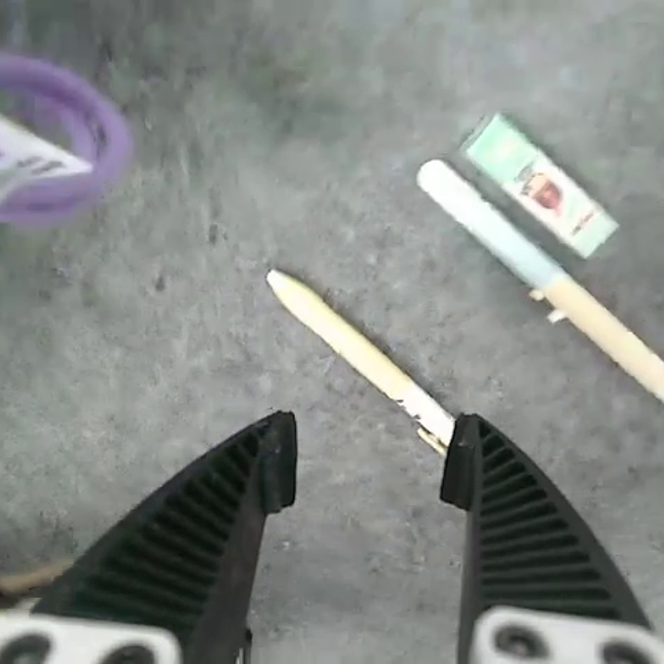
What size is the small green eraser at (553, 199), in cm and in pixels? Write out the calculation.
Real span ~ 6.3 cm
Endpoints: (478, 130), (600, 243)
Span in the image = sqrt((600 - 478)**2 + (243 - 130)**2) = 166 px
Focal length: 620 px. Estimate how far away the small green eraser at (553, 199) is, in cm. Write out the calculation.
Distance from the camera = focal length * real span / span in the image = 620 * 6.3 / 166 = 23.5 cm
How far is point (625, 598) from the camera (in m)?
0.082
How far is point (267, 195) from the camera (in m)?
0.229
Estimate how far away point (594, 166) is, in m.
0.230
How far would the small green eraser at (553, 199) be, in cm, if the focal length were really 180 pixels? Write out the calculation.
Distance from the camera = focal length * real span / span in the image = 180 * 6.3 / 166 = 6.8 cm
